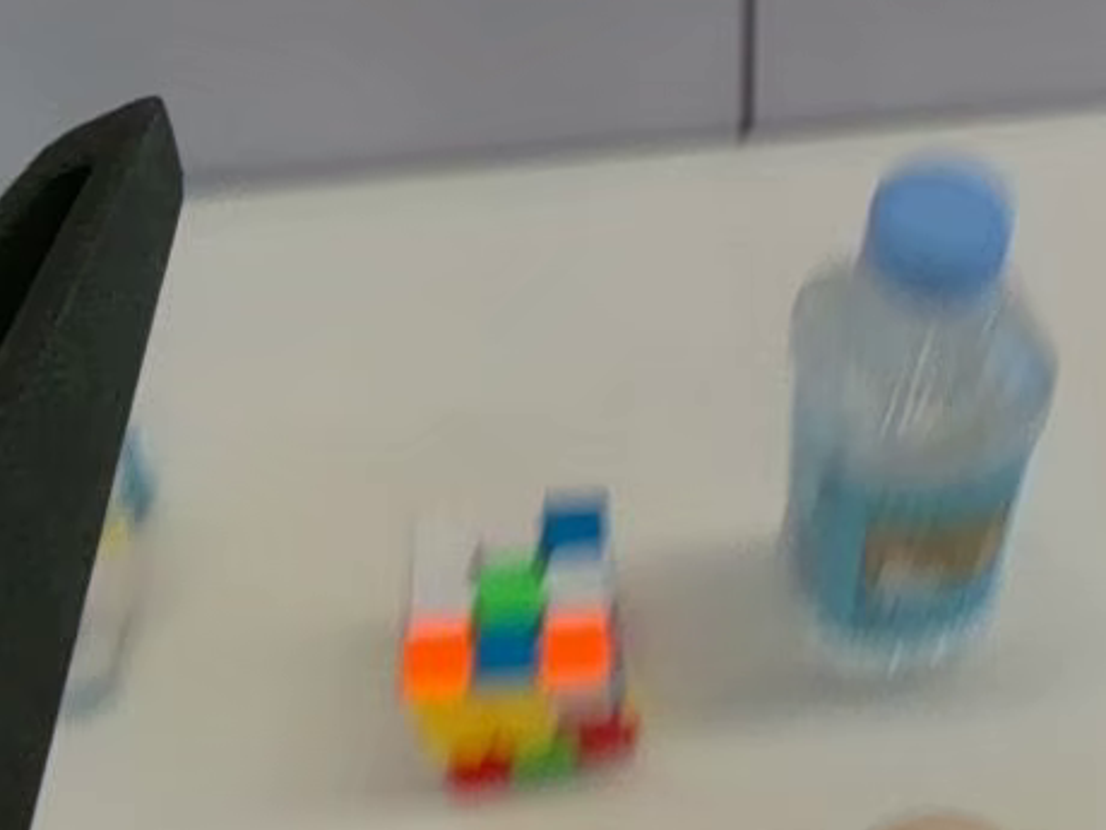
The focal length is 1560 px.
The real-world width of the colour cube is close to 6 cm.
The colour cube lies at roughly 42 cm from the camera.
